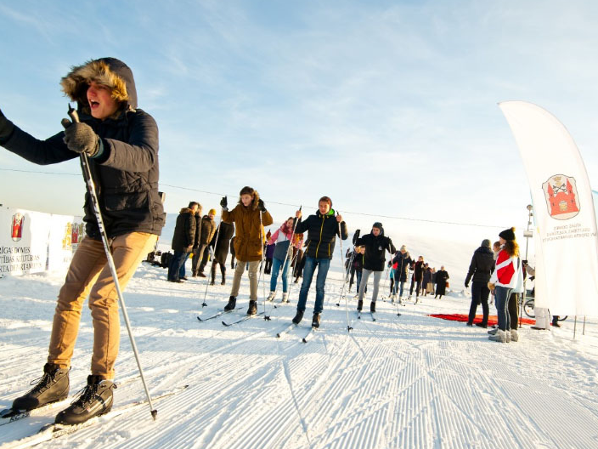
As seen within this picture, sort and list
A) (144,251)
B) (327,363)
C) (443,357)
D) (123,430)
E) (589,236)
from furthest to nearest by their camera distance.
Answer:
(589,236) > (443,357) > (327,363) > (144,251) > (123,430)

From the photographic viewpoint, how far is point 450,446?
2.34 metres

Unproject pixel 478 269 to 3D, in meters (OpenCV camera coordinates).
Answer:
(3.84, 0.96, 8.33)

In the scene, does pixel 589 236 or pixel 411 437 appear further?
pixel 589 236

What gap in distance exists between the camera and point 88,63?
2223 millimetres

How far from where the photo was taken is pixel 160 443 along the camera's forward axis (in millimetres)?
1973

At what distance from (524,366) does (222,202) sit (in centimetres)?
503

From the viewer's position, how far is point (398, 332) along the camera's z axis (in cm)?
650

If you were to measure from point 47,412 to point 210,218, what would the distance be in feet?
27.7

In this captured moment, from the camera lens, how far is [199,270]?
12.3 m

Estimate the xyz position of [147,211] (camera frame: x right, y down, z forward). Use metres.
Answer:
(-0.94, -0.08, 2.32)

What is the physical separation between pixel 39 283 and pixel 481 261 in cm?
909

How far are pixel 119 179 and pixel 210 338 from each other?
9.31 ft

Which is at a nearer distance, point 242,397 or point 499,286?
point 242,397

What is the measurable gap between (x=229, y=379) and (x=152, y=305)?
145 inches

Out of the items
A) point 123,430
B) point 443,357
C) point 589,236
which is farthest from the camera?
point 589,236

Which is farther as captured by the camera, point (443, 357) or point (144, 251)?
point (443, 357)

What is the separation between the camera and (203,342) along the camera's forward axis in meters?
4.28

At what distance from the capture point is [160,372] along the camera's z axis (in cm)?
313

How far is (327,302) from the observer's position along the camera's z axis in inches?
386

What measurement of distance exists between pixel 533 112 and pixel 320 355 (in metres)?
5.58

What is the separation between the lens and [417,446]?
229 cm

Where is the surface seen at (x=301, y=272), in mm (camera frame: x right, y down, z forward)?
(67, 2080, 16422)
